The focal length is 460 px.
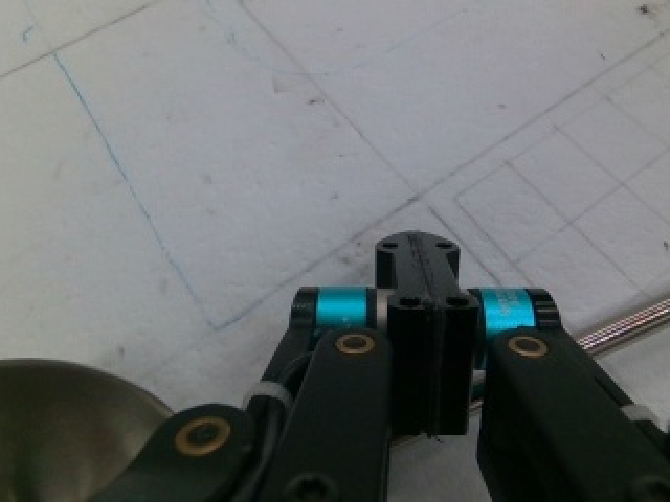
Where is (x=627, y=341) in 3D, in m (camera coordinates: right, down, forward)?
(0.067, 0.021, 0.099)

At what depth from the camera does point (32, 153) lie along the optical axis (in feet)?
0.478

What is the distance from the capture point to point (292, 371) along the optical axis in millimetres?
72

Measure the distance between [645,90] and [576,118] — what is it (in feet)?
0.079

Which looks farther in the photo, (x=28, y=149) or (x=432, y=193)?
(x=28, y=149)

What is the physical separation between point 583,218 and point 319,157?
0.074m

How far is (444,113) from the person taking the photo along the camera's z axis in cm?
13.4

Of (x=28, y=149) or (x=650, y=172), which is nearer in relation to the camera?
(x=650, y=172)

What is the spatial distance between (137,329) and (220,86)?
8.0 centimetres

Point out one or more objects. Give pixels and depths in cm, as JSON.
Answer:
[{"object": "bowl", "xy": [24, 429], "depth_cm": 8.5}]

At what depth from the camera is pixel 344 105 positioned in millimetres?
140

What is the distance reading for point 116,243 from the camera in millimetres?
128

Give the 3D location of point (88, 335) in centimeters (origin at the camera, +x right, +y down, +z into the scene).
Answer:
(-6.1, 2.1, 11.7)

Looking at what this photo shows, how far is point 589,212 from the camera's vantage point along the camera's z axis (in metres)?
0.114

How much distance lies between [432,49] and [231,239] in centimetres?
8.9

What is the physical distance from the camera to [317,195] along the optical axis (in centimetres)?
12.6

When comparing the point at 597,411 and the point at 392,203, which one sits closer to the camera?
the point at 597,411

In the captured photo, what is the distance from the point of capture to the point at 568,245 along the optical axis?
0.111 metres
